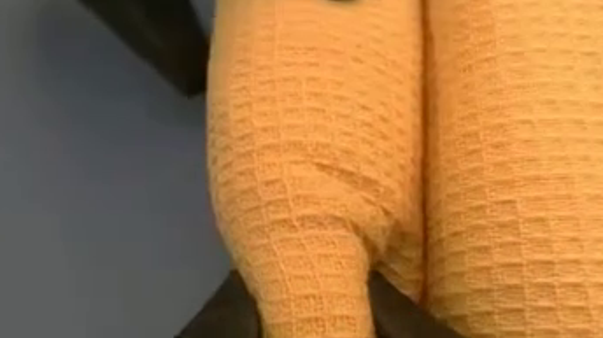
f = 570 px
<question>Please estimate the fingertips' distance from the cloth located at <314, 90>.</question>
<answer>4 centimeters.</answer>
